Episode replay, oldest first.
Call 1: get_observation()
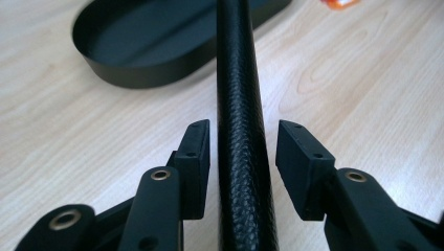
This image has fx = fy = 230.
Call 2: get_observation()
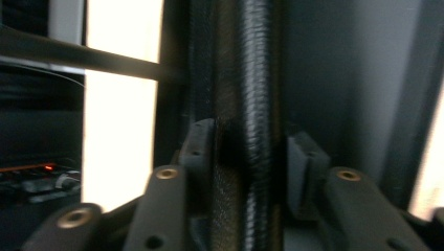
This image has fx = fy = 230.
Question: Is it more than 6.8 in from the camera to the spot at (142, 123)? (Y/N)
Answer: Y

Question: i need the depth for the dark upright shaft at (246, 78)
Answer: 3.7 in

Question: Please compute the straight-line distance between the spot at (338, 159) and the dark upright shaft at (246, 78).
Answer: 2.5 in

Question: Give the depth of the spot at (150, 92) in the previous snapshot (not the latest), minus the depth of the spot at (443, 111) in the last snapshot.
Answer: 5.0 in

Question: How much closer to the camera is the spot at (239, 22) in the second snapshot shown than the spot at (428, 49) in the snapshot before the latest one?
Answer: 5.5 in

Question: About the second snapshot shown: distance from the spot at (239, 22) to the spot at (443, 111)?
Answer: 3.8 in

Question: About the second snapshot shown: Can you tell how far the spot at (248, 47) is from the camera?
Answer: 3.7 in

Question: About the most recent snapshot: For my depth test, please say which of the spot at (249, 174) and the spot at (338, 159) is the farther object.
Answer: the spot at (338, 159)

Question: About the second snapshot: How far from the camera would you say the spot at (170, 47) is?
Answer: 6.6 in

